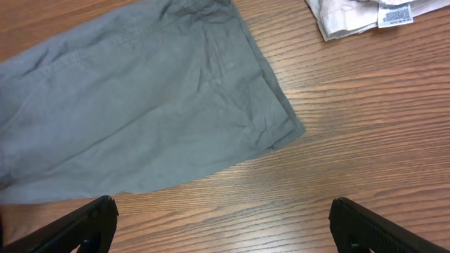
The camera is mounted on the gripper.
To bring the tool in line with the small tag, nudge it right.
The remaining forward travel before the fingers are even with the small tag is 254 mm.
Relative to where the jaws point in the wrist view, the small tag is 81 mm up.
